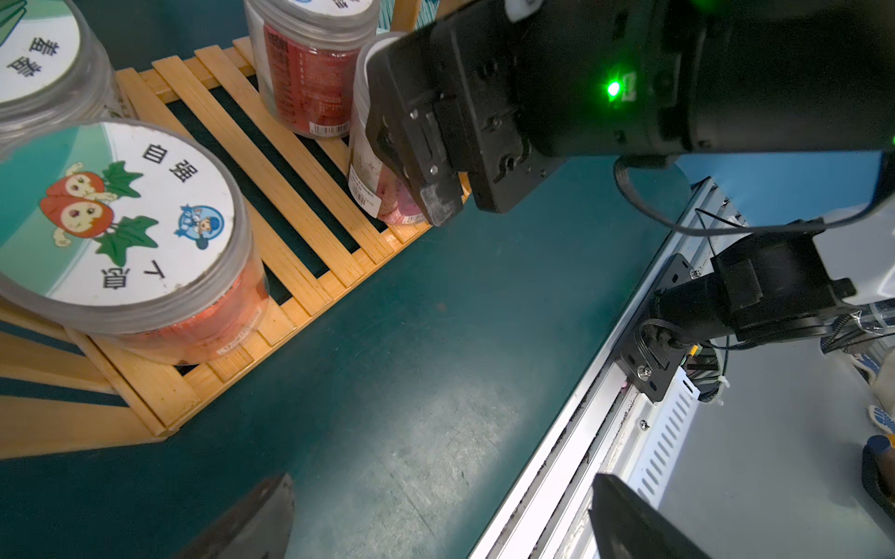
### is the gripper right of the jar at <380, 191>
Yep

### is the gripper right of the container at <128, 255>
Yep

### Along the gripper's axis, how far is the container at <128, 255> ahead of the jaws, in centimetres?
About 4.7 cm

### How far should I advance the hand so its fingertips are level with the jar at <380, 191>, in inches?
About 6.9 in

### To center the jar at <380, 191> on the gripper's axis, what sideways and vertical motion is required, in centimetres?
4.4 cm to the left; 5.3 cm up

